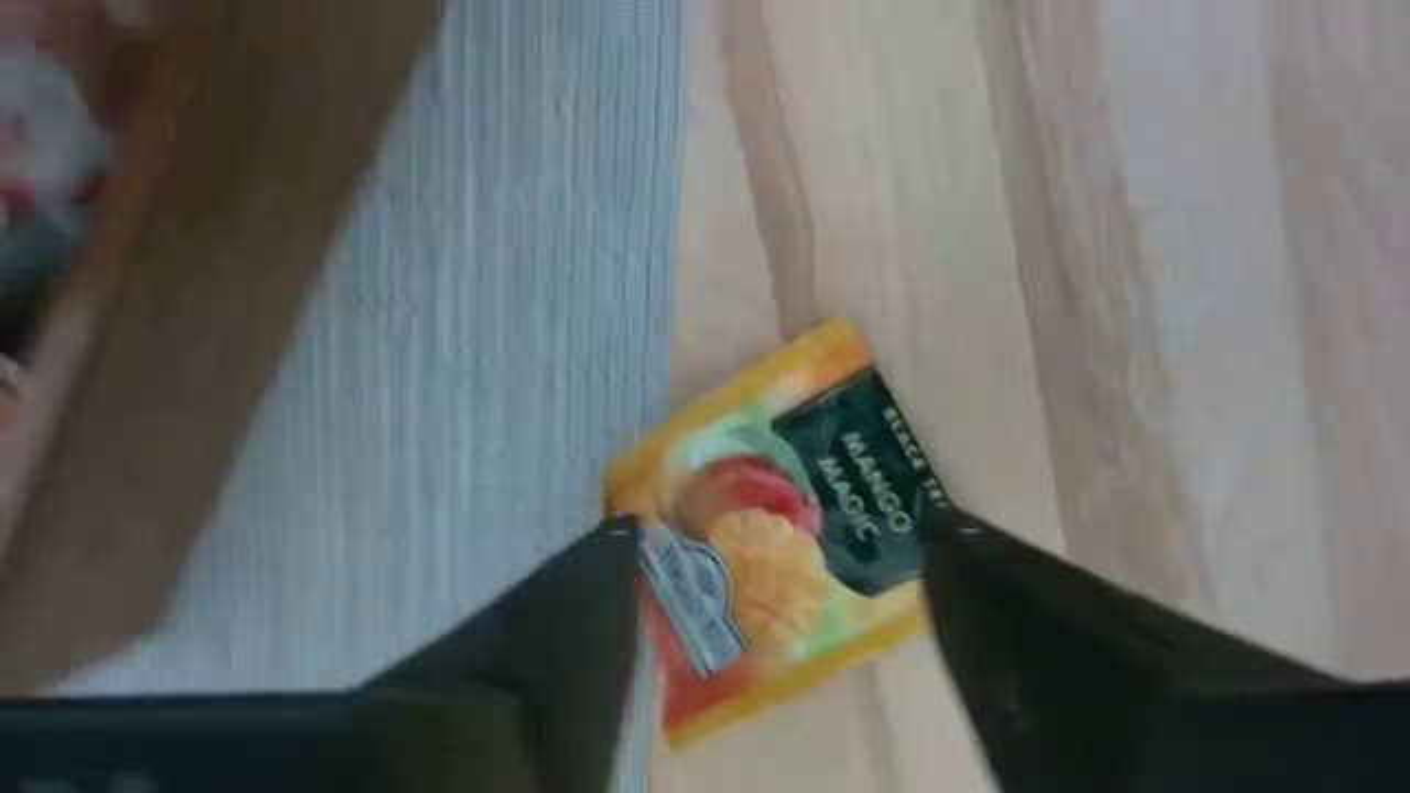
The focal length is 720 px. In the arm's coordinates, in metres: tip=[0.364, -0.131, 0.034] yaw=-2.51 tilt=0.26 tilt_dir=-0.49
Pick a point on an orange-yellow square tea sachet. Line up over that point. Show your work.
Orange-yellow square tea sachet: at (776, 529)
Where the gripper would land: (780, 490)
Offset right in the image ≈ 0.000 m
Offset up in the image ≈ -0.007 m
Image right, in the arm's axes = (cos(yaw), sin(yaw)) = (cos(-2.51), sin(-2.51)) = (-0.807, -0.590)
Image up, in the arm's axes = (-sin(yaw), cos(yaw)) = (0.590, -0.807)
Move = offset right * image right + offset up * image up = 0.000 * (-0.807, -0.590) + (-0.007) * (0.590, -0.807) = (-0.004, 0.006) m
Target = tip + move = (0.364, -0.131) + (-0.004, 0.006) = (0.360, -0.125) m
Distance to move = sqrt((-0.004)^2 + 0.006^2) = 0.007 m
Already lined up (within 0.02 m)? 0.007 < 0.02, so yes
